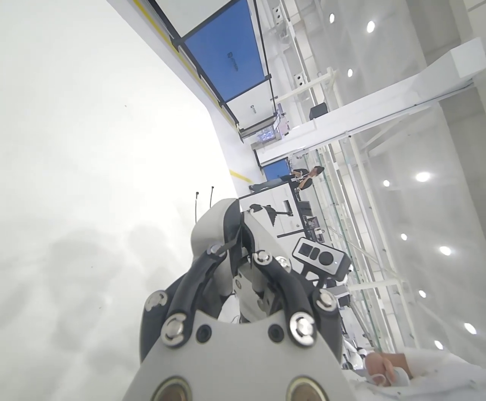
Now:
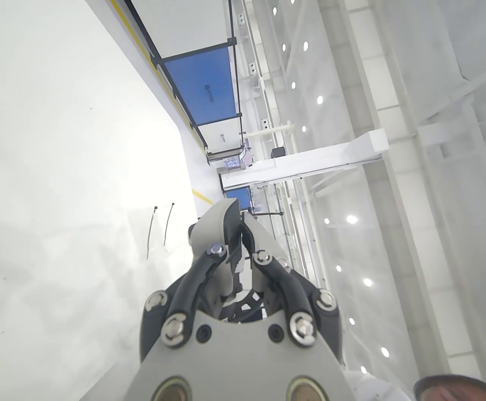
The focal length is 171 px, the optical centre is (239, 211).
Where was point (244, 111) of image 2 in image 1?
[273, 71]
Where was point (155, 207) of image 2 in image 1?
[197, 193]
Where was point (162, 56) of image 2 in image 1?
[181, 34]
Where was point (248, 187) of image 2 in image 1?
[286, 159]
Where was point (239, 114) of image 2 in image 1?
[268, 77]
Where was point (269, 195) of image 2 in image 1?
[310, 163]
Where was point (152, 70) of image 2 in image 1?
[175, 54]
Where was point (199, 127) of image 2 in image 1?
[228, 104]
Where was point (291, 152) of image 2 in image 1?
[334, 107]
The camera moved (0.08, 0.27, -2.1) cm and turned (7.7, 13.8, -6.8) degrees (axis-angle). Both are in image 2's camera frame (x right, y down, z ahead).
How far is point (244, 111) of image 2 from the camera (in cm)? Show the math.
Match in image 1: (273, 71)
Lens distortion: small
With the camera's turn undone = (273, 71) rotated by (-7.7, -13.8, 6.8) degrees = (243, 111)
Parallax in x = 243 - 244 = -1 px, too small to triangulate
Estimated depth ≈ 579.3 cm
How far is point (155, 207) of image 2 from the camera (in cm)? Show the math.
Match in image 1: (197, 193)
Lens distortion: small
With the camera's turn undone = (197, 193) rotated by (-7.7, -13.8, 6.8) degrees = (152, 208)
Parallax in x = 152 - 155 = -3 px, too small to triangulate
Estimated depth ≈ 39.8 cm
